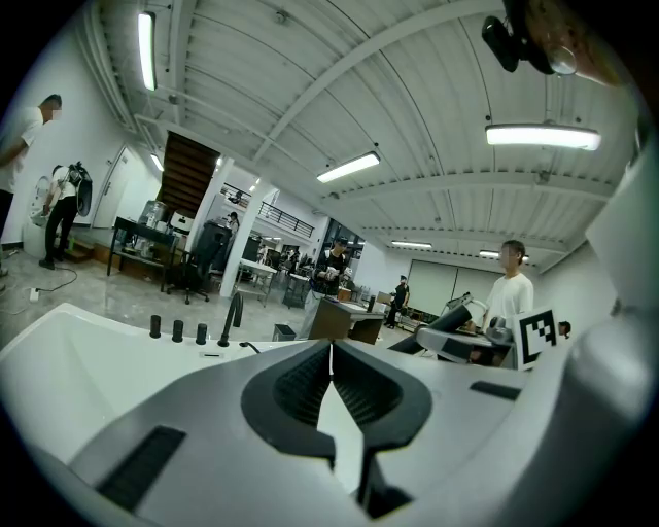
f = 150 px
Who's closer to the camera, the point at [250, 269] or the point at [402, 229]?
=> The point at [250, 269]
please estimate depth for the point at [341, 118]
No need to be exact. Don't use digits.
=> One hundred fifty-five centimetres
Distance of the point at [296, 170] from camera < 100 centimetres? (Y/N)
=> N
The point at [442, 242] is how far from the camera? No need to be exact. Don't use digits.
=> Four hundred one centimetres
is the point at [302, 293] nearer to camera compared to the point at [187, 296]
(Y/N)
=> N
